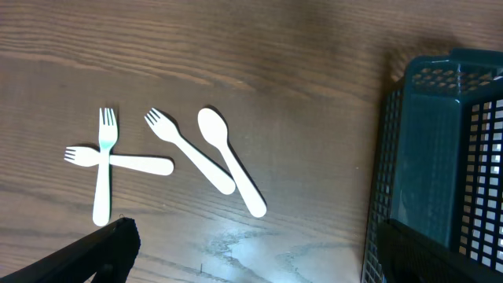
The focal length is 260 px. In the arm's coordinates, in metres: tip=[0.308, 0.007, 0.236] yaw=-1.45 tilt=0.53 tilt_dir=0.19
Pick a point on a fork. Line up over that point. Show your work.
Fork: pixel (165, 129)
Spot straight below the gripper: (260, 180)
Offset right in the picture ≈ -0.130 m
Offset up in the picture ≈ 0.067 m
Picture right, in the arm's axes = (cos(yaw), sin(yaw)) = (cos(-1.45), sin(-1.45)) = (0.121, -0.993)
Picture up, in the arm's axes = (-sin(yaw), cos(yaw)) = (0.993, 0.121)
Move = offset right × picture right + offset up × picture up = -0.130 × (0.121, -0.993) + 0.067 × (0.993, 0.121) = (0.051, 0.137) m
Goal = tip + move = (0.308, 0.007) + (0.051, 0.137) = (0.359, 0.144) m
Distance to move = √(0.051² + 0.137²) = 0.146 m
Lined up to begin with (within 0.02 m)? 0.146 ≥ 0.02, so no
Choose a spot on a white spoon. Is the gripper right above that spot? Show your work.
White spoon: pixel (212, 125)
Spot straight below the gripper: (260, 180)
Offset right in the picture ≈ -0.065 m
Offset up in the picture ≈ 0.073 m
Picture right, in the arm's axes = (cos(yaw), sin(yaw)) = (cos(-1.45), sin(-1.45)) = (0.121, -0.993)
Picture up, in the arm's axes = (-sin(yaw), cos(yaw)) = (0.993, 0.121)
Move = offset right × picture right + offset up × picture up = -0.065 × (0.121, -0.993) + 0.073 × (0.993, 0.121) = (0.065, 0.073) m
Goal = tip + move = (0.308, 0.007) + (0.065, 0.073) = (0.373, 0.080) m
Distance to move = √(0.065² + 0.073²) = 0.098 m
Lined up (within 0.02 m)? 0.098 ≥ 0.02, so no
